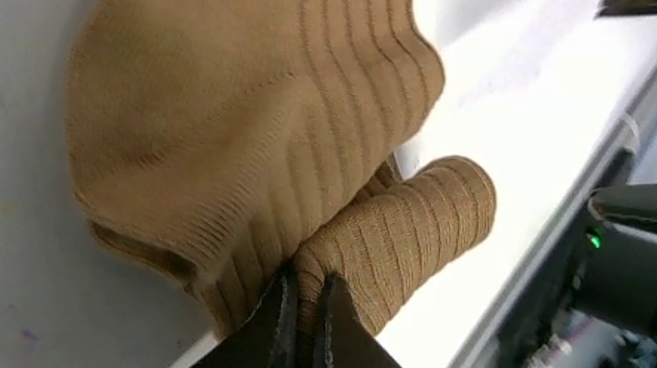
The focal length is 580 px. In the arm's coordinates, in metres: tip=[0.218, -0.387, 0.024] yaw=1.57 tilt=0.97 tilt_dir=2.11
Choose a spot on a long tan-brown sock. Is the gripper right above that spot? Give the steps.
Long tan-brown sock: pixel (253, 64)
Going straight down, the gripper lands at: (272, 267)
Error right in the image ≈ -0.012 m
Error up in the image ≈ 0.057 m
Image right, in the arm's axes = (cos(yaw), sin(yaw)) = (cos(1.57), sin(1.57)) = (0.001, 1.000)
Image up, in the arm's axes = (-sin(yaw), cos(yaw)) = (-1.000, 0.001)
Move = error right × image right + error up × image up = -0.012 × (0.001, 1.000) + 0.057 × (-1.000, 0.001) = (-0.057, -0.012) m
Goal = tip + move = (0.218, -0.387) + (-0.057, -0.012) = (0.161, -0.399) m
Length of the move = √((-0.057)² + (-0.012)²) = 0.058 m
Lined up (within 0.02 m)? 0.058 ≥ 0.02, so no
